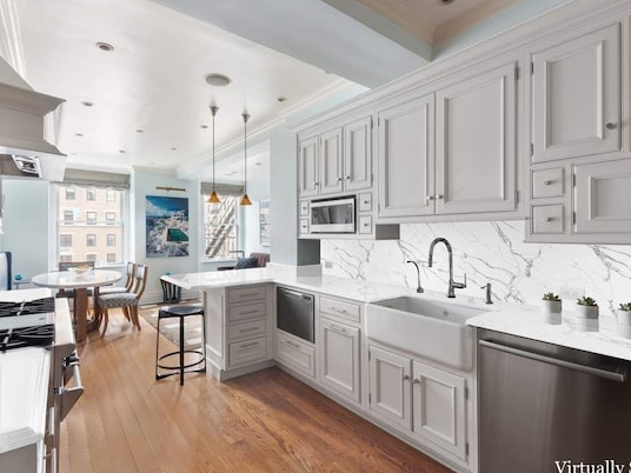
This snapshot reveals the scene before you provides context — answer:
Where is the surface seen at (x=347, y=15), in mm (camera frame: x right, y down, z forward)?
(177, -1205, 1873)

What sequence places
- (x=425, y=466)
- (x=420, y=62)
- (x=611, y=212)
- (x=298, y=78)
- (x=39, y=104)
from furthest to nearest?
(x=298, y=78), (x=420, y=62), (x=425, y=466), (x=611, y=212), (x=39, y=104)

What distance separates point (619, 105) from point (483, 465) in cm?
186

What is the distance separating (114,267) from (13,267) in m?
1.51

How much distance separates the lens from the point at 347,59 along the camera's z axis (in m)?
2.32

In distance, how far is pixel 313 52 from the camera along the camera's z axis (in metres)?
2.23

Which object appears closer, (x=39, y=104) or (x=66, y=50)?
(x=39, y=104)

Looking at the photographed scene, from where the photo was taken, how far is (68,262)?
635 centimetres

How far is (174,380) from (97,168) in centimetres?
506

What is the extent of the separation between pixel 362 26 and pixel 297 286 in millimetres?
2008

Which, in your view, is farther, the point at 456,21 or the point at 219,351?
the point at 219,351

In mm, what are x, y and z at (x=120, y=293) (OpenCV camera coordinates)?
(-2900, 848, 5153)

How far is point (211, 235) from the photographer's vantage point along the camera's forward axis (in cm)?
776

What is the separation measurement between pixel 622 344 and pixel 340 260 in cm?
236

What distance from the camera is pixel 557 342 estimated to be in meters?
1.49

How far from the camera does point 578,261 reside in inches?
76.8

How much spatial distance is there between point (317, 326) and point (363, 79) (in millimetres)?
1993

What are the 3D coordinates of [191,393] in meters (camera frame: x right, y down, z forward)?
(-1.06, 1.34, 2.96)

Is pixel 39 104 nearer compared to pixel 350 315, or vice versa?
pixel 39 104

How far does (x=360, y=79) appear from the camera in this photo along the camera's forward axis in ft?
8.66

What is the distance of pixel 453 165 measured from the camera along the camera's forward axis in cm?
222

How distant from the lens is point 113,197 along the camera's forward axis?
6.87 meters

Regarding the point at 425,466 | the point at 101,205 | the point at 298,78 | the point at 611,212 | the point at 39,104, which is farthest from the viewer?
the point at 101,205
